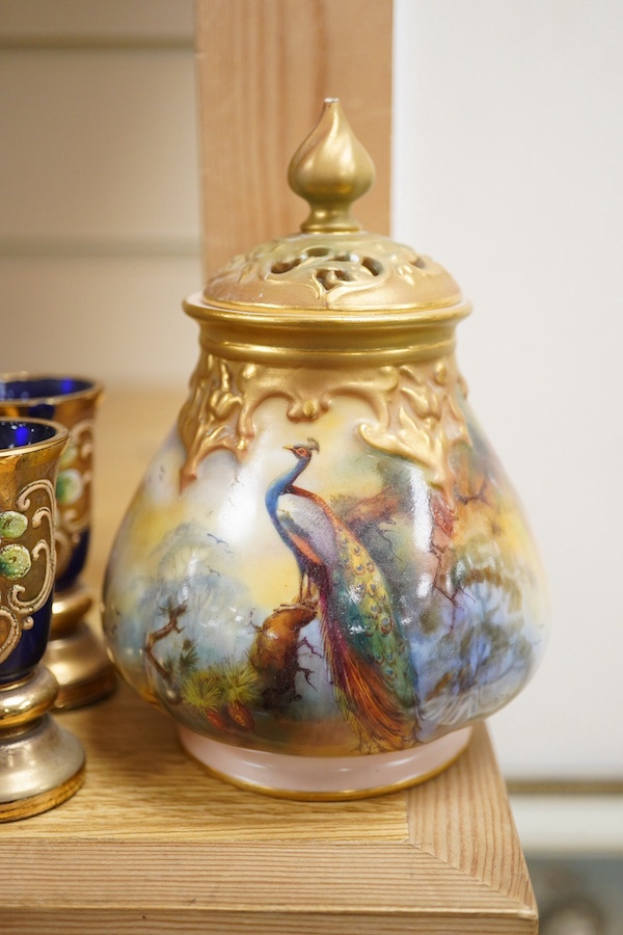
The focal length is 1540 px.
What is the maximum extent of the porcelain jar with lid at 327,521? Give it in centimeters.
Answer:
Somewhere around 18.6cm.
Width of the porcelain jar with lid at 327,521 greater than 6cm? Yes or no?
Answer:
yes
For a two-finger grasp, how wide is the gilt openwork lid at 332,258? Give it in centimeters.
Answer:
Just about 6.6cm.
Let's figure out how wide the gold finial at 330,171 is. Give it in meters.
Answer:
About 0.023m, judging by the image.
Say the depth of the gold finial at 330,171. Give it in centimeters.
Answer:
42.3cm.
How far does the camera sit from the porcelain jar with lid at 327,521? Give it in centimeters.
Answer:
Its depth is about 40.0cm.
